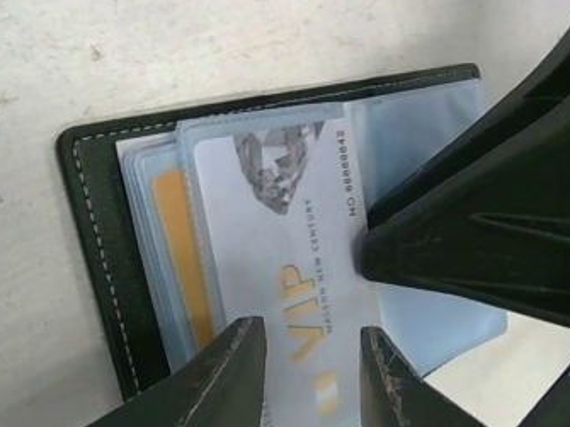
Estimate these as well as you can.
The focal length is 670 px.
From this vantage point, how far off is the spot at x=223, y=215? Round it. 17 cm
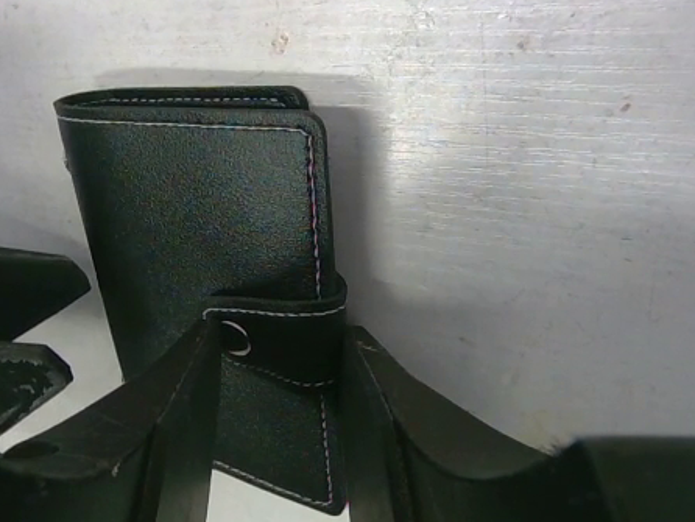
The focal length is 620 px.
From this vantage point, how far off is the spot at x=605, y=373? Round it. 12 cm
